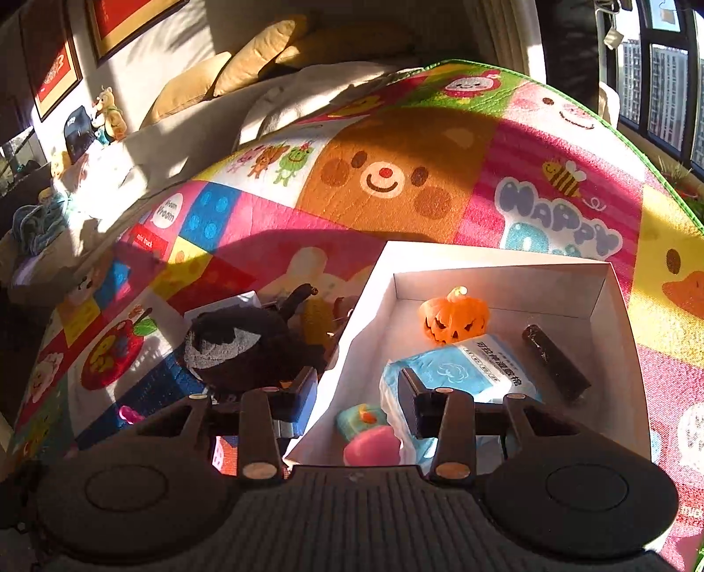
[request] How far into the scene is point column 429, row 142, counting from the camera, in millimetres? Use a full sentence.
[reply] As far as I can tell, point column 429, row 142 is 339 millimeters from the camera.
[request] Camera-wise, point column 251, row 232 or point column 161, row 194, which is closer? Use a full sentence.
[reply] Of point column 251, row 232 and point column 161, row 194, the shallower in depth is point column 251, row 232.
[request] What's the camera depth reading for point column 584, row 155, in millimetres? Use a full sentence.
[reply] The picture puts point column 584, row 155 at a depth of 282 millimeters.
